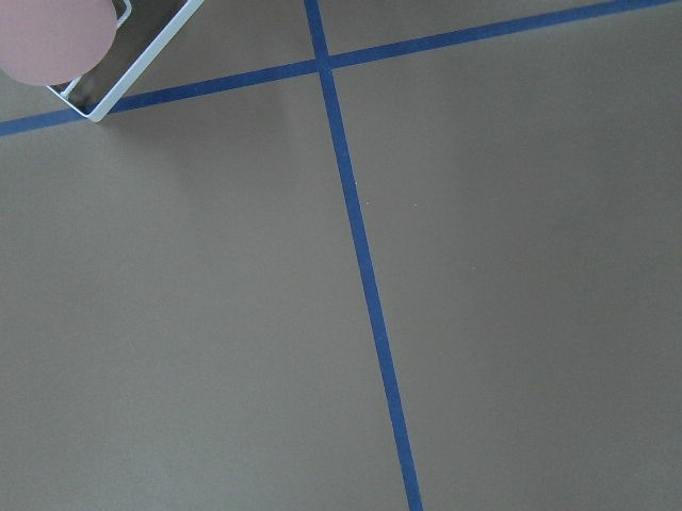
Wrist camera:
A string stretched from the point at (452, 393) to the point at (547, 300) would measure 10 cm.
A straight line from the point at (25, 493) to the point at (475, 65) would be 46 cm long.
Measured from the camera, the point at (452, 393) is 37 cm away.
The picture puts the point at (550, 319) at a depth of 37 cm.
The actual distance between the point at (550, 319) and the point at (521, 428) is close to 8 cm.
